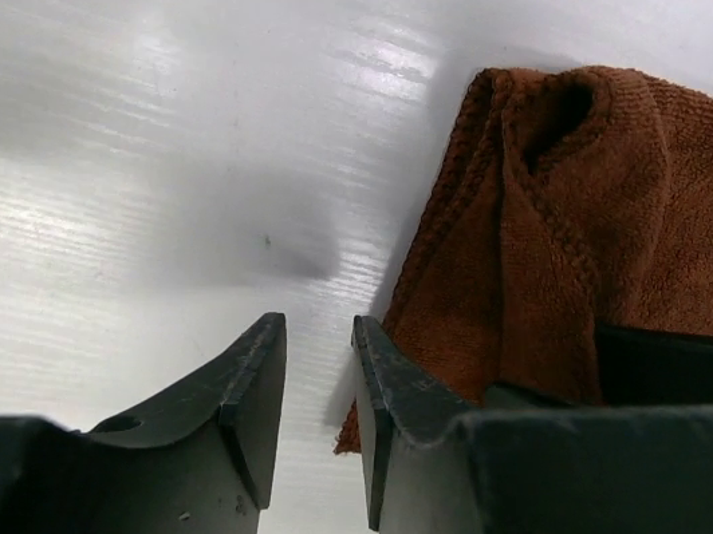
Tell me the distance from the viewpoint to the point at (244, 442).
approx. 87mm
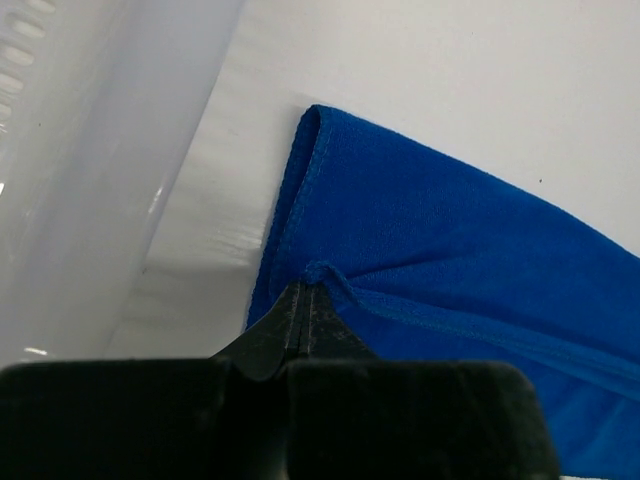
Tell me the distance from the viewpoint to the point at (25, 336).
approx. 131mm
